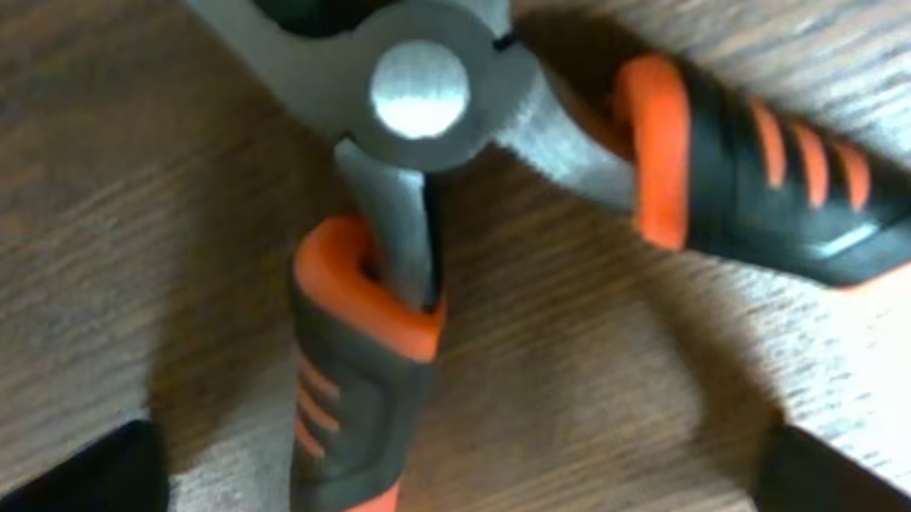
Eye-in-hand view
Sideways move to line up with the pliers, please.
=> left by 0.004 metres
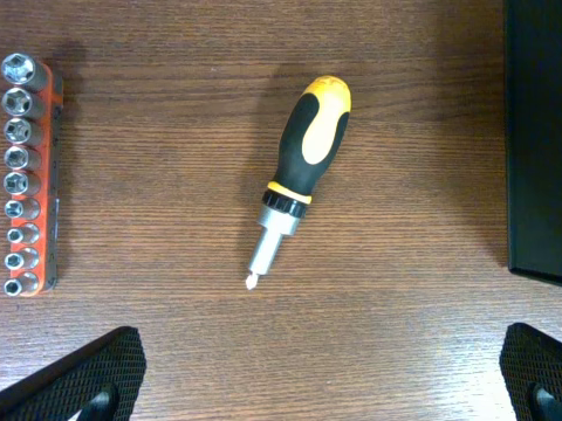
Sideways move to line up with the screwdriver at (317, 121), please.
=> left by 0.003 metres
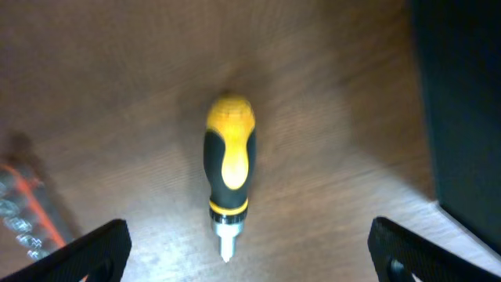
Sideways move to line up with the screwdriver at (230, 133), please.
=> left by 0.010 metres
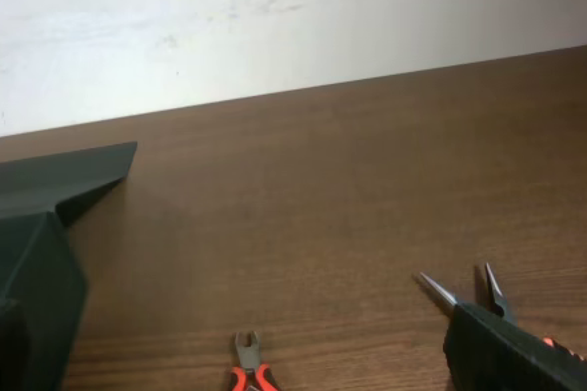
Sideways move to line up with the pliers at (250, 375), please.
=> right by 0.008 metres
